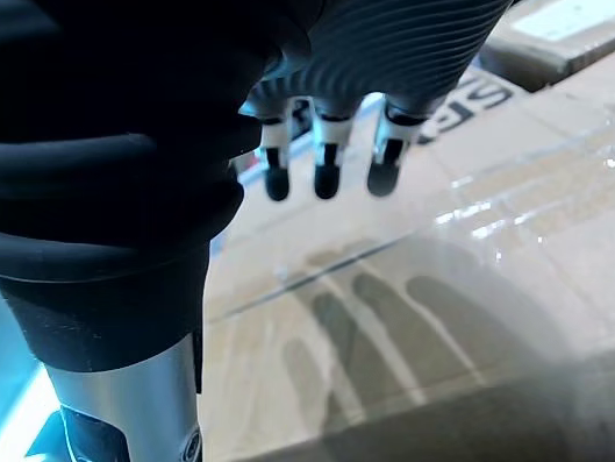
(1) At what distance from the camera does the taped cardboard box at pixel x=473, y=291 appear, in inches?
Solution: Approximately 6.1 inches.
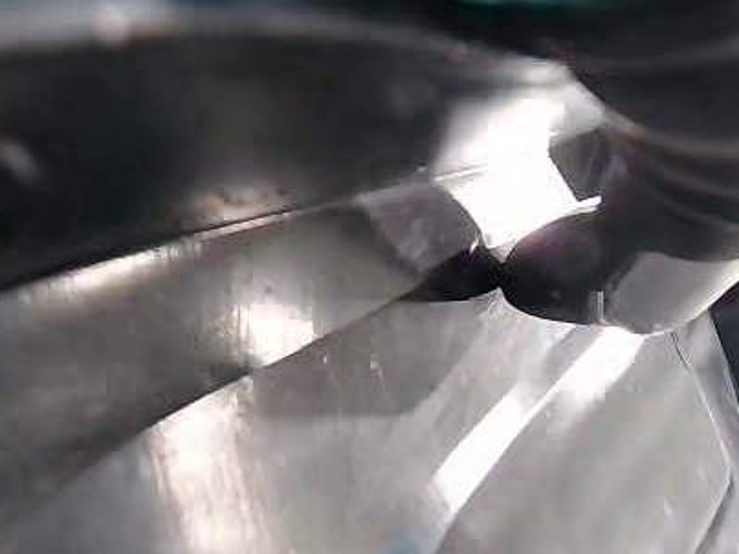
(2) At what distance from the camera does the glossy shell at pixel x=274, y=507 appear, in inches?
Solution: Approximately 3.1 inches.
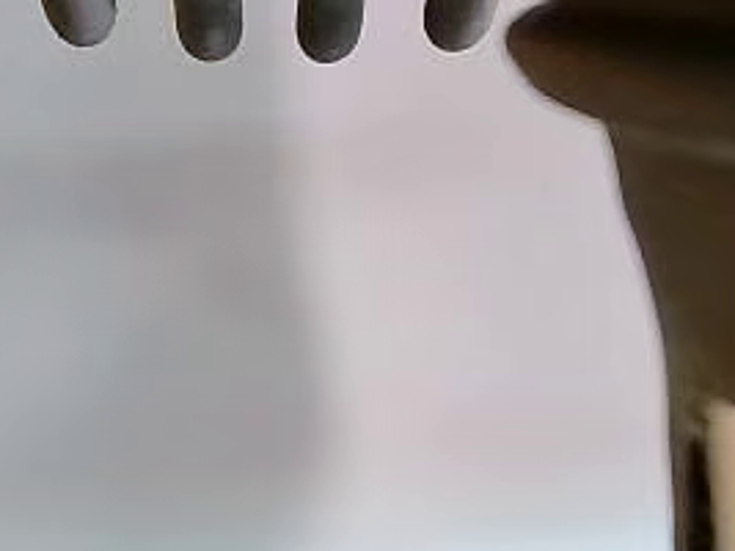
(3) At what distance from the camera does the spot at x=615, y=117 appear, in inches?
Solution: Approximately 2.5 inches.
